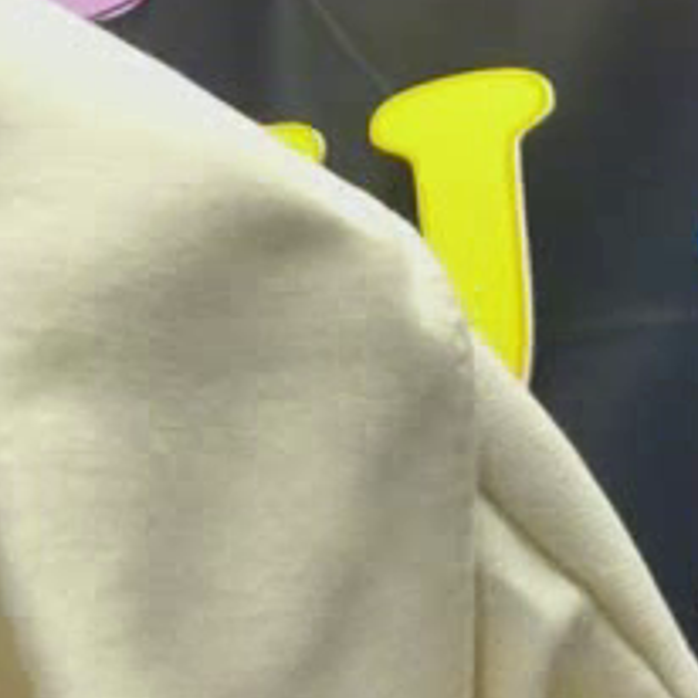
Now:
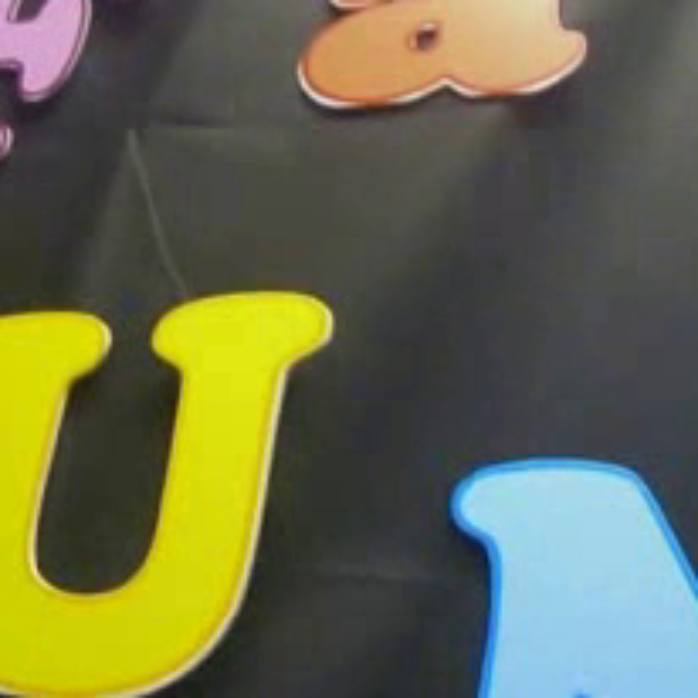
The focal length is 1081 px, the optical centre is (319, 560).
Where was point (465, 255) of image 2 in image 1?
[652, 9]
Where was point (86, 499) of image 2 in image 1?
hidden
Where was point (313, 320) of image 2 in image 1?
[531, 89]
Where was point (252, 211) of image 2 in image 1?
out of view
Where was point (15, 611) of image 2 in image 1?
hidden
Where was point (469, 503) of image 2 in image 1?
out of view
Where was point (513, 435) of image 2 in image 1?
out of view
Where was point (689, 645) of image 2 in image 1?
out of view
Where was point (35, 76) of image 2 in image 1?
out of view
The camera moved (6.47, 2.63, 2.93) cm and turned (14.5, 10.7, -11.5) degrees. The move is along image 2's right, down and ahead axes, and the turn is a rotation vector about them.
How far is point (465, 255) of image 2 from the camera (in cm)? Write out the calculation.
Same point in image 1: (652, 9)
Lens distortion: too large to triangulate
Depth by eye ≈ 69.2 cm
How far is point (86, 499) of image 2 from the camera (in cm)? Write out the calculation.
Same point in image 1: hidden, so can't triangulate
Depth by eye ≈ 67.9 cm
